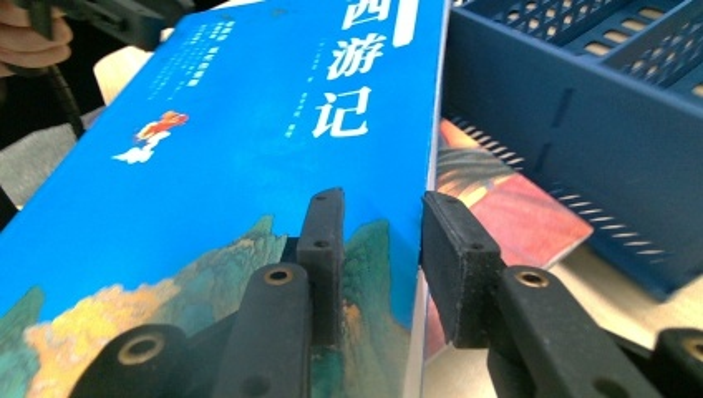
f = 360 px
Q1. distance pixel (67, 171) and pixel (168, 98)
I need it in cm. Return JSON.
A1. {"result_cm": 5.9}

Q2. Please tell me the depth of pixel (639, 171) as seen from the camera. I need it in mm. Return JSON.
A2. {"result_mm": 152}

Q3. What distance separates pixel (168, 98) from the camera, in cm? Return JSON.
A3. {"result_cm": 19.2}

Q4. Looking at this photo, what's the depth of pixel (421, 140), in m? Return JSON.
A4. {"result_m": 0.126}

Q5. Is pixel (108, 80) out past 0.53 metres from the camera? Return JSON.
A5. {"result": false}

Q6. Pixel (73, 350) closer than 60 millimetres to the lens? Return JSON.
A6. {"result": false}

